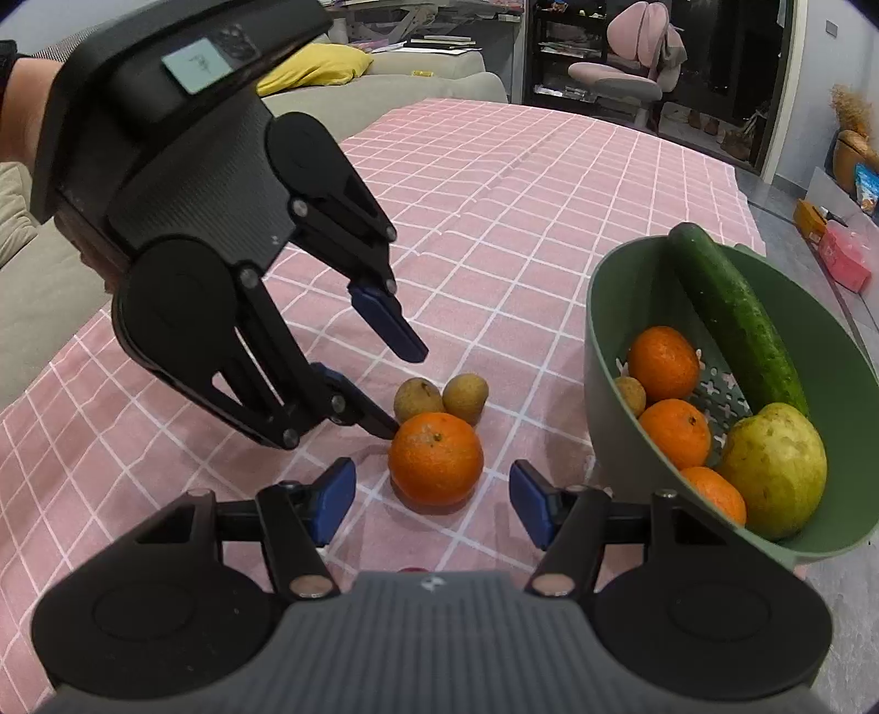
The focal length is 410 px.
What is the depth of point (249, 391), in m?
0.136
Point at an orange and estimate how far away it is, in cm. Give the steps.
Pixel: (434, 457)
Endpoints: (414, 501), (456, 417)
Apparent size = √((456 - 414)² + (501 - 417)²) = 94 px
True size ≈ 4.2 cm
Depth = focal length · true size / apparent size = 410 · 4.2 / 94 = 18.3 cm
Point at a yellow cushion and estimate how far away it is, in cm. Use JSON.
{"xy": [318, 63], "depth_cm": 92.0}
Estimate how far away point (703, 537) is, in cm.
6.4
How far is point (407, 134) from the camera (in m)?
0.587
